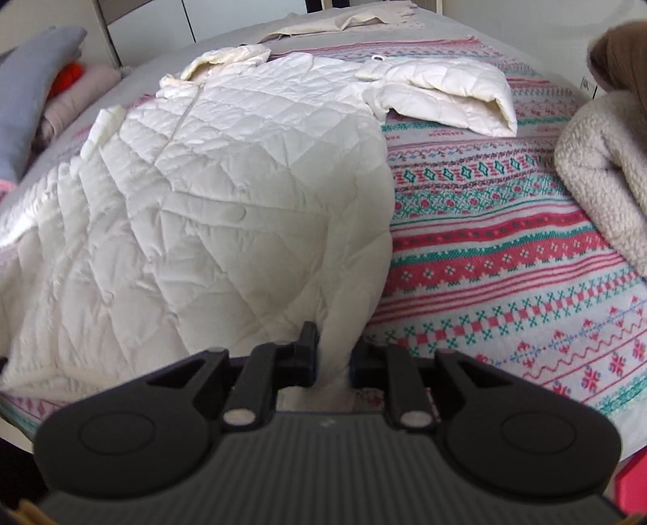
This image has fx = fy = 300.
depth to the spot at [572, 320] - 6 in
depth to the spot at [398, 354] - 3 in
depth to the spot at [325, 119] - 11 in
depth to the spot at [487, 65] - 11 in
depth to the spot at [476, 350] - 6 in
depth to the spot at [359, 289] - 5 in
